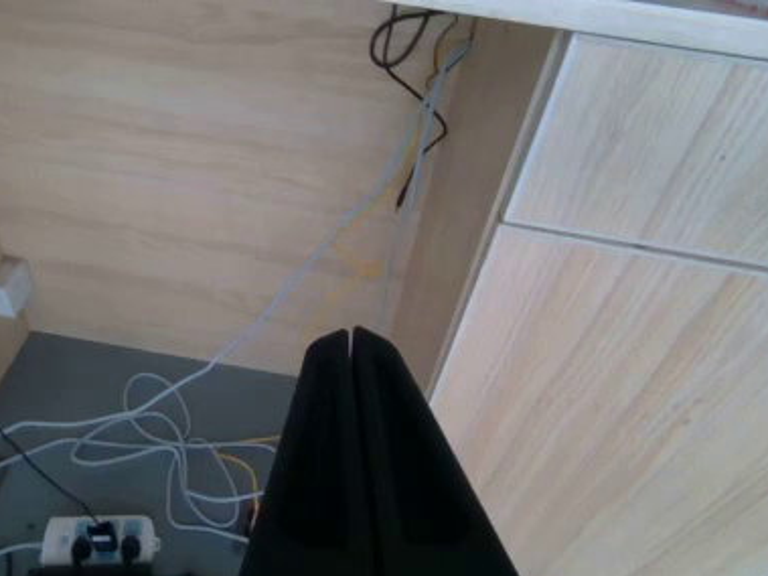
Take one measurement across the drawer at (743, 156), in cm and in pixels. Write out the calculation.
True size ≈ 12.7 cm
Opposite edges: (727, 259), (758, 62)
Size in the image = √((758 − 727)² + (259 − 62)²) = 199 px
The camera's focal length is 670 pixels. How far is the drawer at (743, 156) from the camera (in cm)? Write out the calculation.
Distance from the camera = focal length × true size / size in the image = 670 × 12.7 / 199 = 42.8 cm
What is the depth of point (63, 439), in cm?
121.3
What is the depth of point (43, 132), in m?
1.00
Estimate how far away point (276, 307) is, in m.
1.21
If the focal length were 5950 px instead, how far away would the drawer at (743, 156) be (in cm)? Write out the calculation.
Distance from the camera = focal length × true size / size in the image = 5950 × 12.7 / 199 = 379.7 cm
